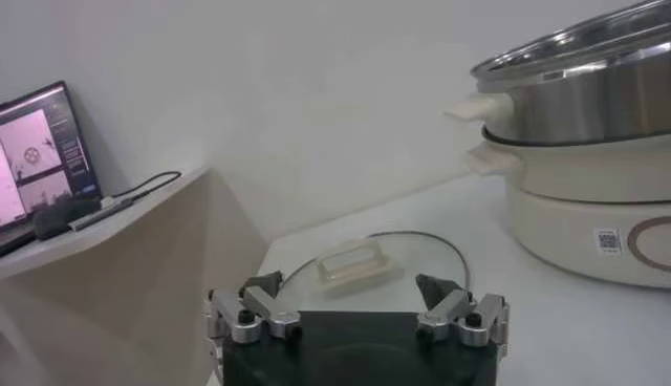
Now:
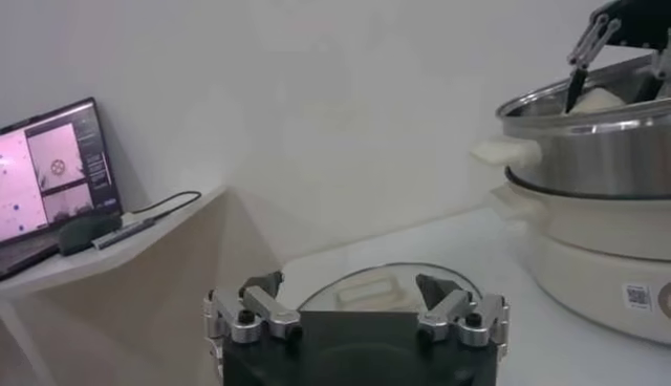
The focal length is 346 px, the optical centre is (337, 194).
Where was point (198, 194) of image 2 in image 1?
[178, 174]
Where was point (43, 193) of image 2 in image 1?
[18, 183]
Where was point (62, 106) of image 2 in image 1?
[31, 91]
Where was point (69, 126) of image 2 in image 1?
[40, 112]
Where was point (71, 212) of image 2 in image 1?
[50, 201]
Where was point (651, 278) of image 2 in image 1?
[621, 221]
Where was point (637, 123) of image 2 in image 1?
[605, 63]
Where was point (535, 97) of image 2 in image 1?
[509, 56]
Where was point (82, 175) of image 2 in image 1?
[58, 162]
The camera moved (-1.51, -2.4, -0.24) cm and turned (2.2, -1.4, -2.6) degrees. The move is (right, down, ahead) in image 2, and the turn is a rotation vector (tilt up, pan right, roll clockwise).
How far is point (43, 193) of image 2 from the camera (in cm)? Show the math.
Same point in image 1: (18, 183)
Lens distortion: small
Corrected for the turn = (18, 183) rotated by (-2.2, 1.4, 2.6) degrees = (34, 182)
Parallax in y = 182 - 193 = -11 px
Pixels from centre = 182 - 194 = -12 px
Depth = (focal length * move down - pixels from centre * move ahead) / parallax = (346 * (-2.4) - (-12) * (-0.24)) / (-11) = (-830.4 - 2.88) / (-11) = -833.28 / (-11) = 75.8 cm
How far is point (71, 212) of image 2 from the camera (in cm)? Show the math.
Same point in image 1: (50, 201)
Lens distortion: small
Corrected for the turn = (50, 201) rotated by (-2.2, 1.4, 2.6) degrees = (63, 201)
Parallax in y = 201 - 212 = -11 px
Pixels from centre = 201 - 194 = 7 px
Depth = (focal length * move down - pixels from centre * move ahead) / parallax = (346 * (-2.4) - 7 * (-0.24)) / (-11) = (-830.4 - (-1.68)) / (-11) = -828.72 / (-11) = 75.3 cm
